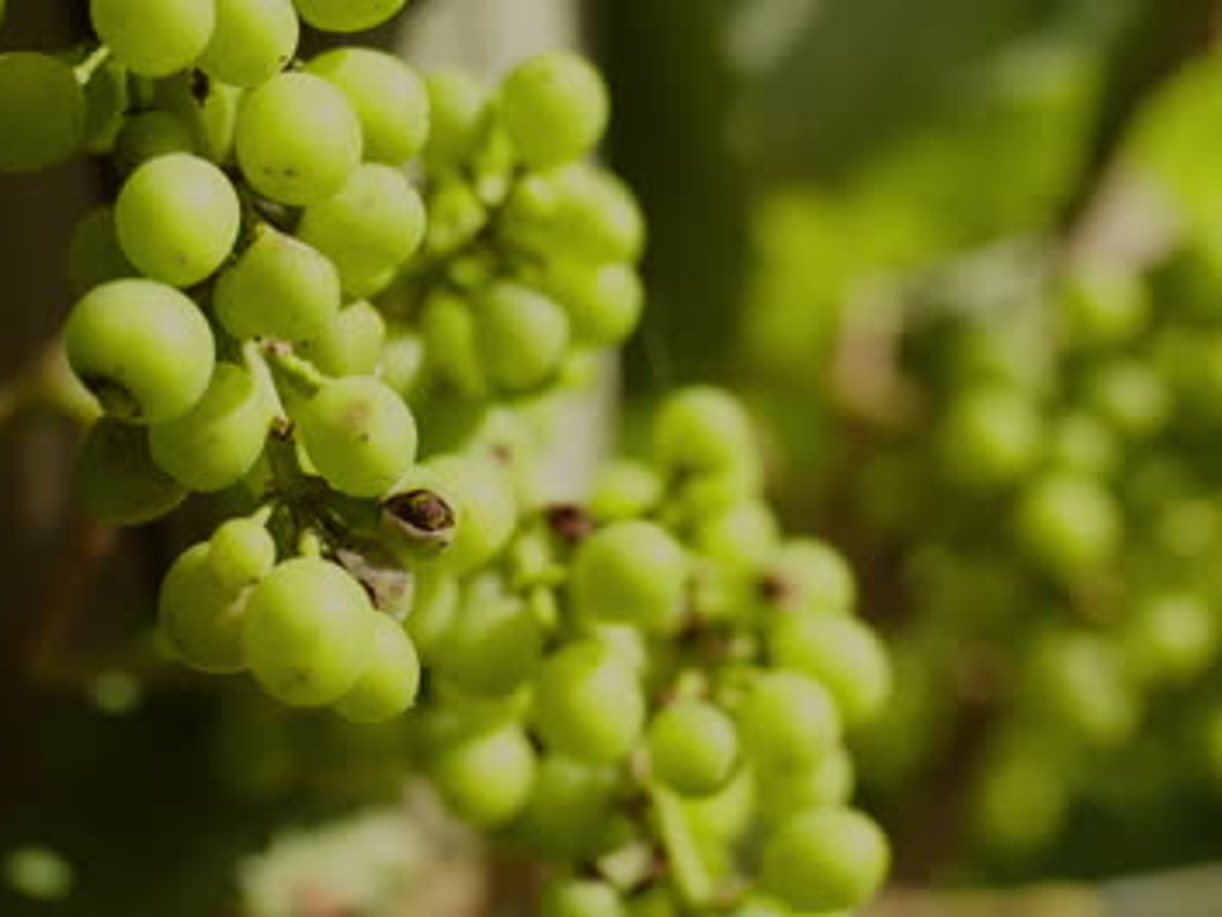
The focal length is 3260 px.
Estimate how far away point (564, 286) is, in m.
0.363
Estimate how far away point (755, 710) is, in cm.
36.1
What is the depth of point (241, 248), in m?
0.308
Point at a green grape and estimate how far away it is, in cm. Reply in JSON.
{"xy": [140, 349], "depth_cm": 28.5}
